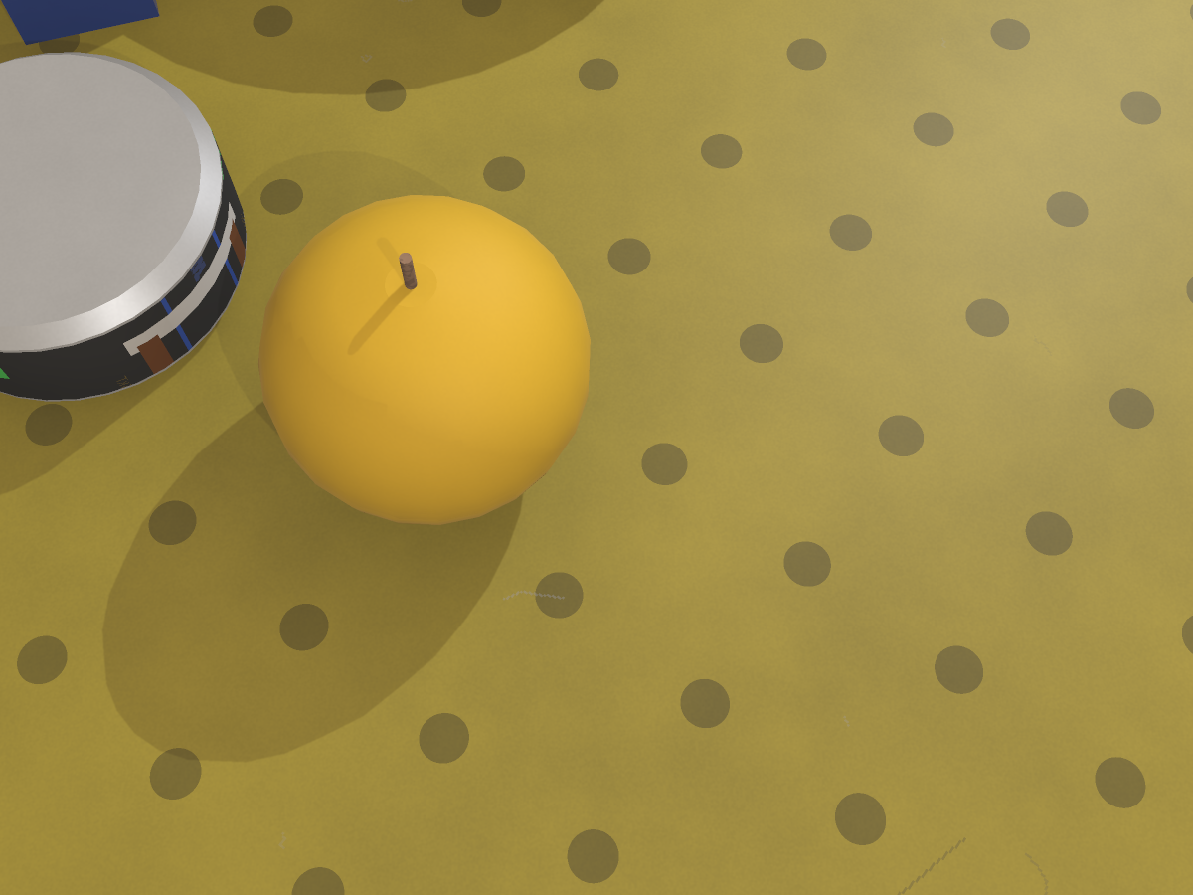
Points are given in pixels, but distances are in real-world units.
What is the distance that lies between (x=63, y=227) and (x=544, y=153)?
0.126m

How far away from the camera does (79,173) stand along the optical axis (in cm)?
31.8

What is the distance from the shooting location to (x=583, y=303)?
0.346 meters

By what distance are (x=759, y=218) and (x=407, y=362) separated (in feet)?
0.429

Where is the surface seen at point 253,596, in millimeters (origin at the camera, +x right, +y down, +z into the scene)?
(-81, 35, 314)

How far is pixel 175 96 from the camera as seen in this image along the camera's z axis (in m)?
0.328

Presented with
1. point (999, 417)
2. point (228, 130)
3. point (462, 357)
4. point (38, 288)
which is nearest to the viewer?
point (462, 357)

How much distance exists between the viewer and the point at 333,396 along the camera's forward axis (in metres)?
0.269

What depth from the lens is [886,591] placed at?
1.040 feet

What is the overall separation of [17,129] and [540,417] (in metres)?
0.153

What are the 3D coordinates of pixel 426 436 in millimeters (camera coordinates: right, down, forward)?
(-34, -2, 269)

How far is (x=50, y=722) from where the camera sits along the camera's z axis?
0.301 metres

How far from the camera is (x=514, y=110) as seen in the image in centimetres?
37.0

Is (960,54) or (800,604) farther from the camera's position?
(960,54)

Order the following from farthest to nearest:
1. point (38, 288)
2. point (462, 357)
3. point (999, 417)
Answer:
1. point (999, 417)
2. point (38, 288)
3. point (462, 357)

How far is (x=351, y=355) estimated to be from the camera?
26.7 centimetres

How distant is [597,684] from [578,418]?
0.062 metres

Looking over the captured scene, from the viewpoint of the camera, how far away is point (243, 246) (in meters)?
0.343

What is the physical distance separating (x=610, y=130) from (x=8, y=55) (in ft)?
0.561

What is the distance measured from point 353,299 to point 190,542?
86mm

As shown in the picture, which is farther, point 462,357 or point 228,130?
point 228,130

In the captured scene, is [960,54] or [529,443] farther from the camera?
[960,54]

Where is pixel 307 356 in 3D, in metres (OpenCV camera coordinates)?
(-0.059, -0.019, 0.271)
